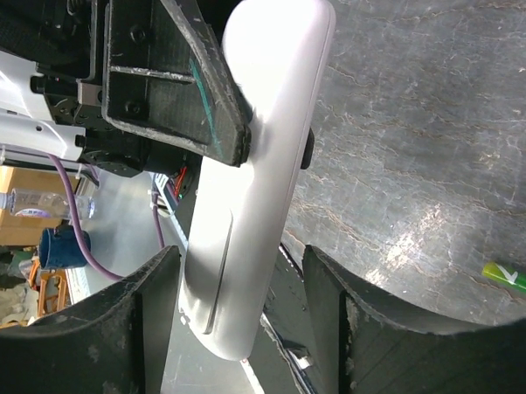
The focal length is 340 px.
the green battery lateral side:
Right
